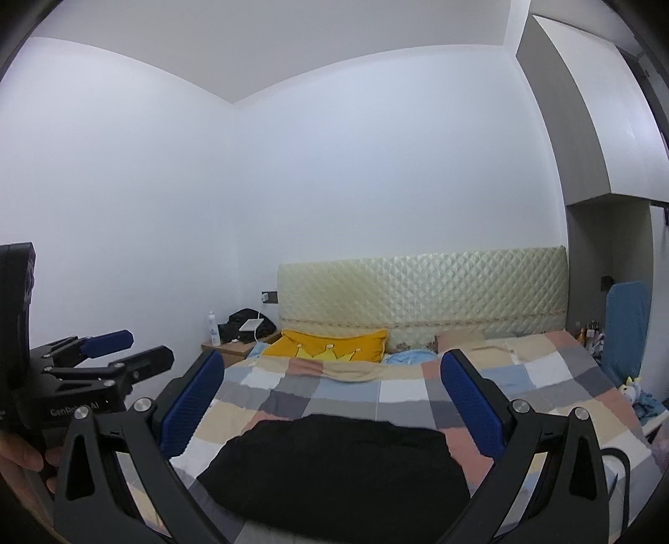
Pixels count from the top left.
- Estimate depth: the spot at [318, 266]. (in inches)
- ~59.9 in
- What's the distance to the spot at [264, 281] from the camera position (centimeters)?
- ~179.1 cm
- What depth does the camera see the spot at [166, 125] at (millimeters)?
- ~1231 mm
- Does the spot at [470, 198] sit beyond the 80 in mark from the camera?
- nope
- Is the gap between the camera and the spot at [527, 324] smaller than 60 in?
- yep
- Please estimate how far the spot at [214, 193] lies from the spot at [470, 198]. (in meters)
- ~1.703 m
